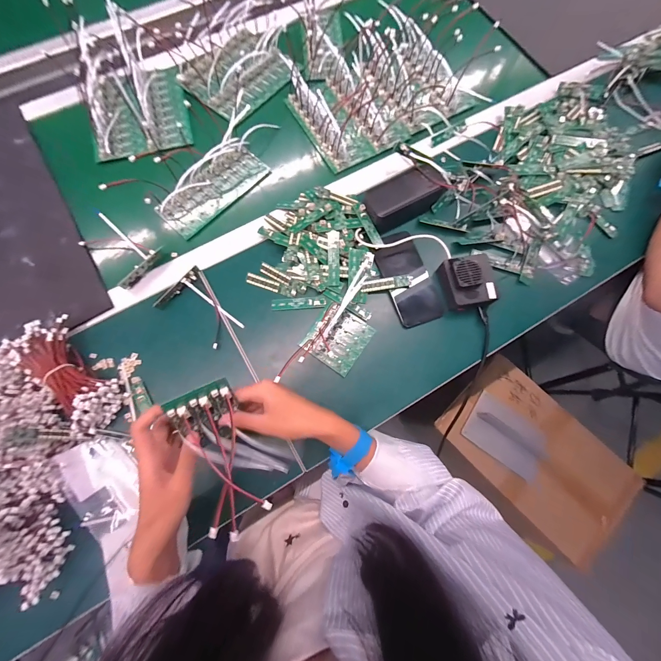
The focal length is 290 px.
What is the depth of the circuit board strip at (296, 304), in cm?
45.9
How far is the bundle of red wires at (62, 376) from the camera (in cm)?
40.8
